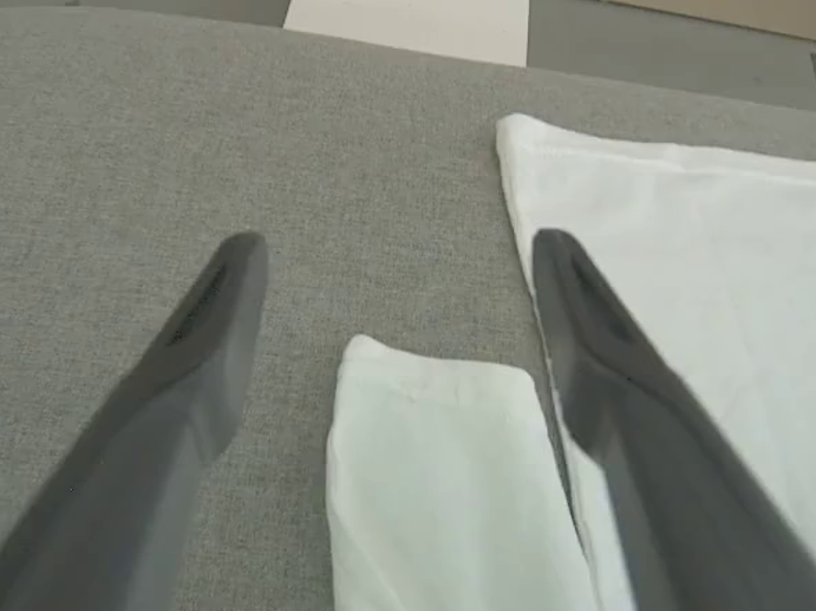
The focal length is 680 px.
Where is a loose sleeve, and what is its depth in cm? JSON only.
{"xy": [431, 398], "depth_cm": 22.7}
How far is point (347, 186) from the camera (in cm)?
27.7
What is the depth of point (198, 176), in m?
0.276
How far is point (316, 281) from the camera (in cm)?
25.2
